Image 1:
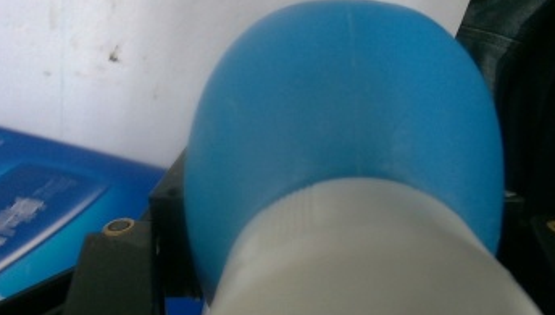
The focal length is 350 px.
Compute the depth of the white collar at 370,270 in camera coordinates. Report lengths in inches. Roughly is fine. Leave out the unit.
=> 2
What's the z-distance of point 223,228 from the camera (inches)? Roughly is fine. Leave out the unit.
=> 3
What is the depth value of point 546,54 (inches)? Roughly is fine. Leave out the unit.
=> 13
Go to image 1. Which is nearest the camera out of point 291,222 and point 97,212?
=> point 291,222
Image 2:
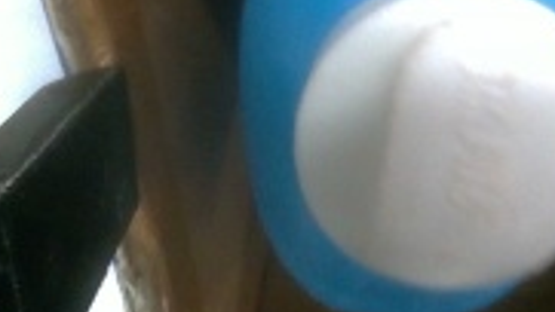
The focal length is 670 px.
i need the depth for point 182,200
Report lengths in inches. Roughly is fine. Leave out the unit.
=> 5
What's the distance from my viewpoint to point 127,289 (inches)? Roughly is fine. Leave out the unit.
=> 4
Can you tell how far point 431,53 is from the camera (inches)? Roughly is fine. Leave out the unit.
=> 3
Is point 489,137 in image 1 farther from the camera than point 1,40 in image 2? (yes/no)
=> no
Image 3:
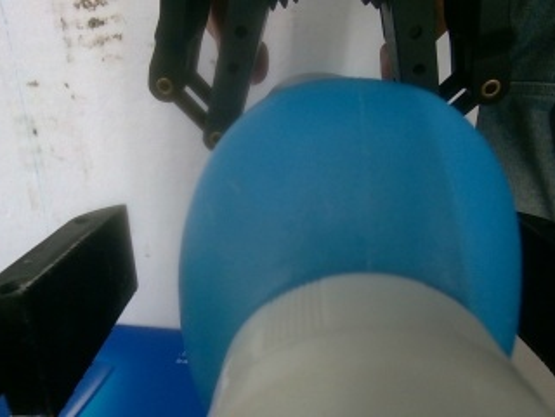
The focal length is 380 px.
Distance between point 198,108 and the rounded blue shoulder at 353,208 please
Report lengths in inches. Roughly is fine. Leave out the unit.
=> 3
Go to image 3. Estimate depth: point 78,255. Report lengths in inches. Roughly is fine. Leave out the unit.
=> 3
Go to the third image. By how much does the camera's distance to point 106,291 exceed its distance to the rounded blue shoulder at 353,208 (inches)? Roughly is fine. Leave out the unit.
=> 1
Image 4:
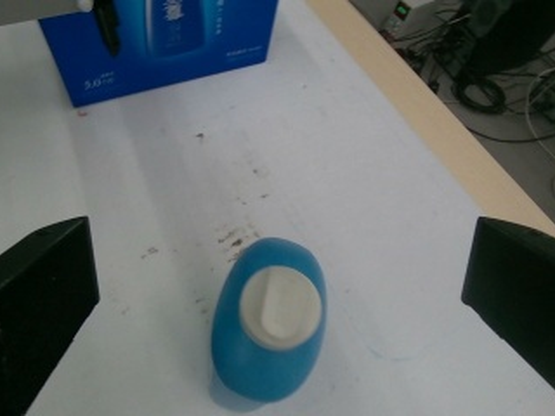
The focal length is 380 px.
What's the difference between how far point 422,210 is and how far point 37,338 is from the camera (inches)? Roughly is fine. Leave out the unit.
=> 14
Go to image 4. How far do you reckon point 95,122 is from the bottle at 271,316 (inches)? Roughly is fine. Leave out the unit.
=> 14
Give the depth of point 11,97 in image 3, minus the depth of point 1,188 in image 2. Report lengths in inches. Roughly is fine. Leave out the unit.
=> 7
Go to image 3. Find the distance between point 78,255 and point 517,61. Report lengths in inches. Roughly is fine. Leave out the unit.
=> 15
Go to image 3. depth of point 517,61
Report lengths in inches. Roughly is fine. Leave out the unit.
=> 13
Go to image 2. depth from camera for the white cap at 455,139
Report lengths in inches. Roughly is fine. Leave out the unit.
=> 3
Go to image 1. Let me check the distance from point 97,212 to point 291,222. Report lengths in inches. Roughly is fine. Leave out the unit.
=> 8
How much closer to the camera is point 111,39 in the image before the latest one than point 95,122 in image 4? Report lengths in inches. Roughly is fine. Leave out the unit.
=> 7
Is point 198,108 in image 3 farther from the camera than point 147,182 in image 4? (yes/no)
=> no
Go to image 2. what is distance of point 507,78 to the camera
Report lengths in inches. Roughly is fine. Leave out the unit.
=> 3
